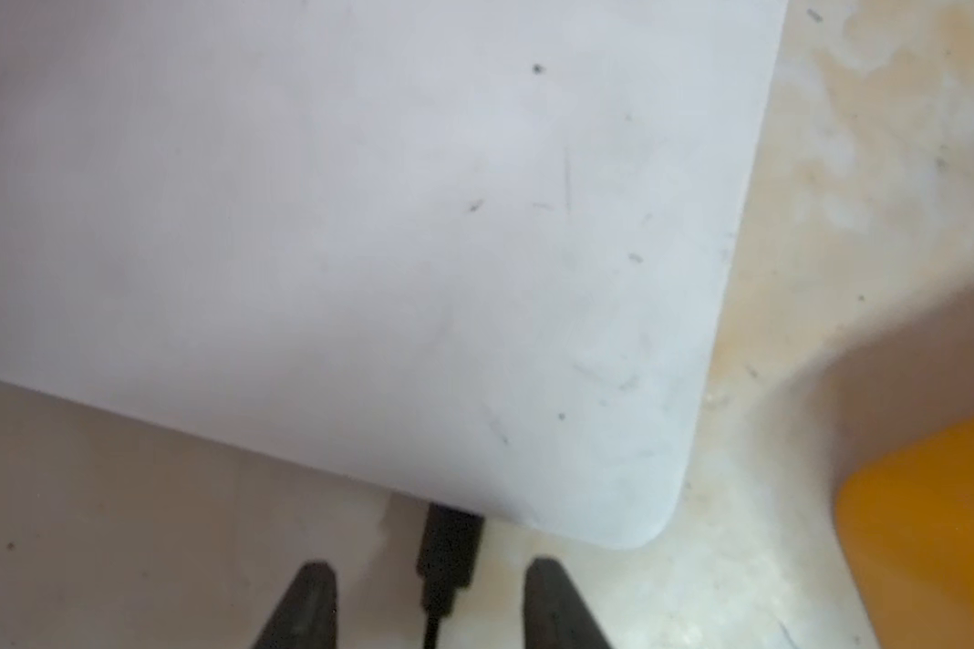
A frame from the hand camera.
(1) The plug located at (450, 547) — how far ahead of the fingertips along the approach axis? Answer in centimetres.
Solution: approximately 0.9 centimetres
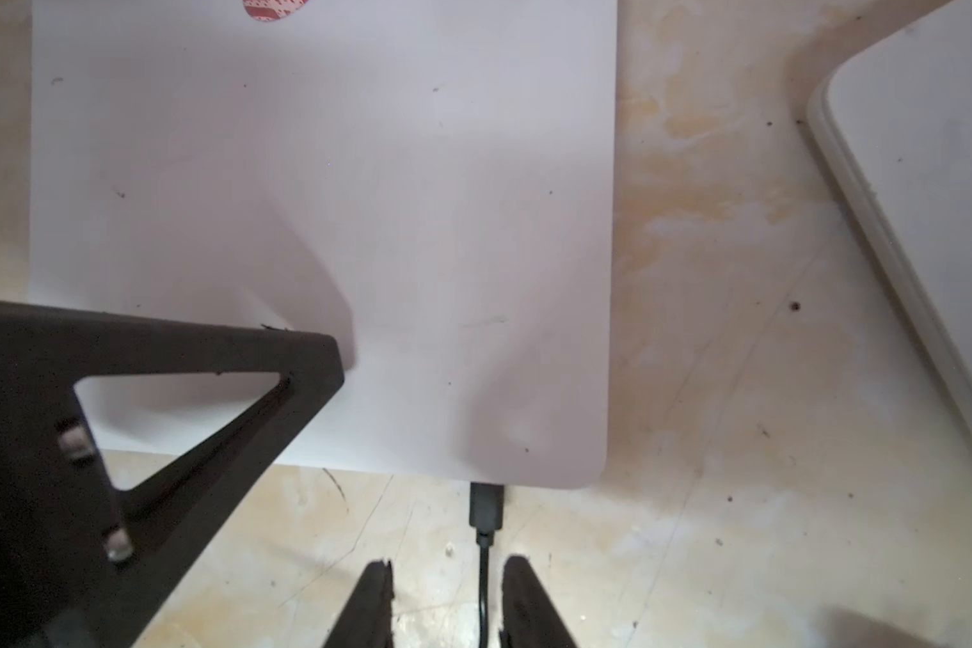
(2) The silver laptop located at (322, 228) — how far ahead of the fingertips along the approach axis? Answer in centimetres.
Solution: approximately 7.9 centimetres
